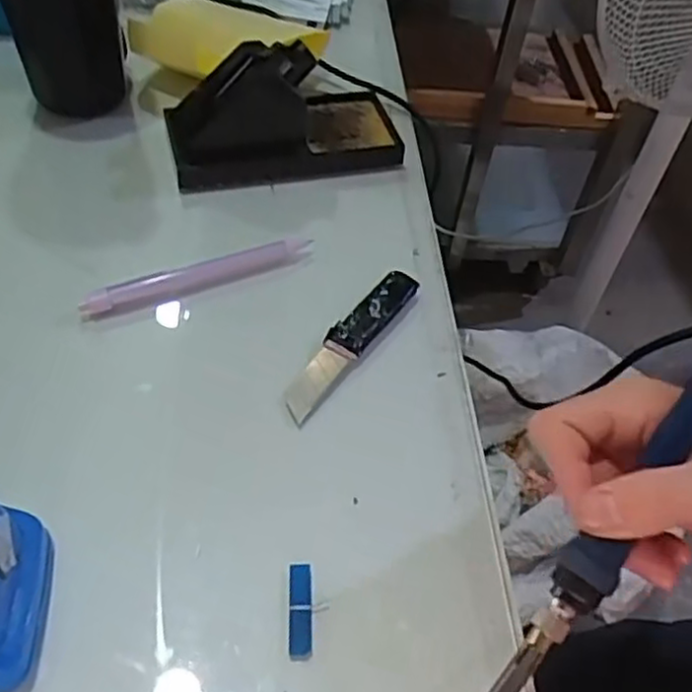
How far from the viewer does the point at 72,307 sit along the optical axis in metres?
0.409

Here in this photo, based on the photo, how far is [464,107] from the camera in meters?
1.202

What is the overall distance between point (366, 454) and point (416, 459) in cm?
2.6

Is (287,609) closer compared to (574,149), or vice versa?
(287,609)

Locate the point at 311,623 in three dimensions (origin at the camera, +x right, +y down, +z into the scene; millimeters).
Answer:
(-15, 117, 305)

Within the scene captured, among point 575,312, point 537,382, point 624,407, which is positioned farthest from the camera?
point 575,312

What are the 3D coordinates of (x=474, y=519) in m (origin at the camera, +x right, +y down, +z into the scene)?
(0.061, 0.083, 0.344)

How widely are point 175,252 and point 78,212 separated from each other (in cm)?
6.7

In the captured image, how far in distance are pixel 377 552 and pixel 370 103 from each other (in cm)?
34.6

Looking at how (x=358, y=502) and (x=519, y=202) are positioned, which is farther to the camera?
(x=519, y=202)

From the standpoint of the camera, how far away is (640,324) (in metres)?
1.661

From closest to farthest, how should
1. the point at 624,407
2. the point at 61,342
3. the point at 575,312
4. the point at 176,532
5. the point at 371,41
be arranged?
the point at 624,407
the point at 176,532
the point at 61,342
the point at 371,41
the point at 575,312

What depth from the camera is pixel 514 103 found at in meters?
1.281

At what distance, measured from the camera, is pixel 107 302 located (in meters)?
0.403

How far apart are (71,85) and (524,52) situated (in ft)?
3.318

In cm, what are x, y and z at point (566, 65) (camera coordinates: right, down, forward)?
(39.4, -50.2, 128.8)

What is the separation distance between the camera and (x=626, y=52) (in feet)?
2.250

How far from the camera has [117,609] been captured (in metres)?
0.303

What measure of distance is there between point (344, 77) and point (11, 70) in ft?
0.810

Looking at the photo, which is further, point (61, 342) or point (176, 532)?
point (61, 342)

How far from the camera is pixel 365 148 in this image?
0.509 metres

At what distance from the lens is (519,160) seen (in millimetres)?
1346

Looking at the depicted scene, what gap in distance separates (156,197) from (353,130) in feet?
0.494
